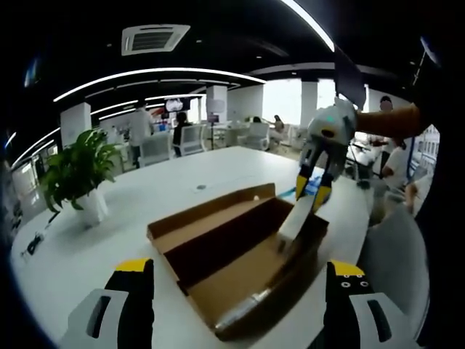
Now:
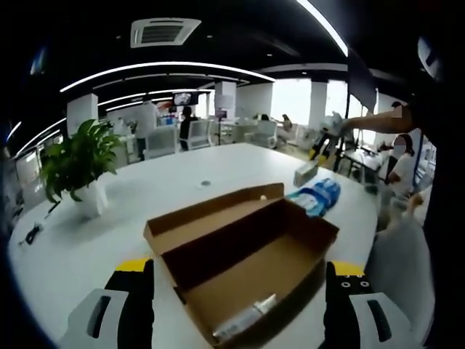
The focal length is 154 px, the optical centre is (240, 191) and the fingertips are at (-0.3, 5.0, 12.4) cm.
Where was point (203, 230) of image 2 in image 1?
[201, 229]
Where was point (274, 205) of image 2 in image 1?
[266, 204]
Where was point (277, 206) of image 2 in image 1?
[269, 204]
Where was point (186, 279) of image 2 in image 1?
[188, 275]
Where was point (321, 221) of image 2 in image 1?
[313, 217]
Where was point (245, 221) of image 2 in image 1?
[240, 219]
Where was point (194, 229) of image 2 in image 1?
[193, 229]
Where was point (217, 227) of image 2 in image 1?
[214, 226]
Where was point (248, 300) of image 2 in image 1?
[246, 292]
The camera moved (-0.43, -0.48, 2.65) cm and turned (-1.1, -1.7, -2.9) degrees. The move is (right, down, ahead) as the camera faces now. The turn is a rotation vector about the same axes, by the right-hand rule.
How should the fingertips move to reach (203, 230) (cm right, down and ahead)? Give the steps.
In image 1: (201, 229)
Lens distortion: small
With the camera's turn undone = (201, 229) rotated by (1.1, 1.7, 2.9) degrees = (204, 224)
Disparity in y = 224 - 230 = -6 px, too small to triangulate
Depth by eye: about 27.4 cm
Right of the camera: about -6.9 cm
Down from the camera: about 7.1 cm
From the fingertips = (right, down, depth) - fingertips = (-6.9, 7.1, 27.4) - (-0.3, 5.0, 12.4) = (-6.6, 2.1, 15.0) cm
Between the fingers? no
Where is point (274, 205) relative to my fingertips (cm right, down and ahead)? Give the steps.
In image 1: (266, 204)
Lens distortion: small
With the camera's turn undone = (266, 204) rotated by (1.1, 1.7, 2.9) degrees = (270, 203)
Disparity in x = 270 - 274 = -4 px, too small to triangulate
Depth by eye: about 34.1 cm
Right of the camera = (x - centre x) * depth / focal length = (274 - 240) * 34.1 / 154 = 7.5 cm
Down from the camera = (y - centre y) * depth / focal length = (205 - 191) * 34.1 / 154 = 3.1 cm
From the fingertips = (right, down, depth) - fingertips = (7.5, 3.1, 34.1) - (-0.3, 5.0, 12.4) = (7.8, -1.9, 21.7) cm
Between the fingers? no
